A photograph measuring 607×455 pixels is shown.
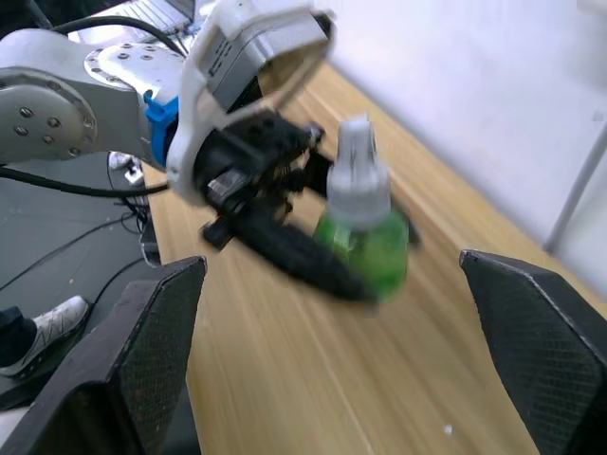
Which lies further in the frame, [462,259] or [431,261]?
[431,261]

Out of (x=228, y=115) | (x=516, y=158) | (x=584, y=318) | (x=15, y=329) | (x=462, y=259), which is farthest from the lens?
(x=15, y=329)

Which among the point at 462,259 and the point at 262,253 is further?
the point at 262,253

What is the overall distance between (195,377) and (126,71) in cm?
21.4

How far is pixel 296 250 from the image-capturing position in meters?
0.162

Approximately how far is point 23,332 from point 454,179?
3.511ft

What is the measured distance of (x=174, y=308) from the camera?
0.079 m

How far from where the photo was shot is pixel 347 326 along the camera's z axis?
28.5cm

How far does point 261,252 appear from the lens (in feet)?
0.559

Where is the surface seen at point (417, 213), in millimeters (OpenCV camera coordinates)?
(106, -13, 343)

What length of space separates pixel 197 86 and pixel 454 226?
10.15 inches

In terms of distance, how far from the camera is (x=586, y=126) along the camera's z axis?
9.89 inches

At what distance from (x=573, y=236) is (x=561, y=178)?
46mm

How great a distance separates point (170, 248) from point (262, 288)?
11.5 centimetres

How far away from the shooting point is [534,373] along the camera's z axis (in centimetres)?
7.0

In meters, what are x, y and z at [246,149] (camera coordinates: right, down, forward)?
(-0.027, -0.036, 0.172)

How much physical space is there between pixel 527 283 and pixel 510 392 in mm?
25

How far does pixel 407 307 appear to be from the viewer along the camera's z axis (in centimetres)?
28.8

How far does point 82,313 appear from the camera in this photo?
106.9 cm

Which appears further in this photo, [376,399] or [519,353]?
[376,399]

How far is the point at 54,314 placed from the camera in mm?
1020

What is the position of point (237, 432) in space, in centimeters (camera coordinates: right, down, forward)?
(-4.5, 13.8, 24.7)

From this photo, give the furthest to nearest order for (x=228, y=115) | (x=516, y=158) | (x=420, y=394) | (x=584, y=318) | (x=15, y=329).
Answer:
(x=15, y=329) → (x=516, y=158) → (x=420, y=394) → (x=228, y=115) → (x=584, y=318)
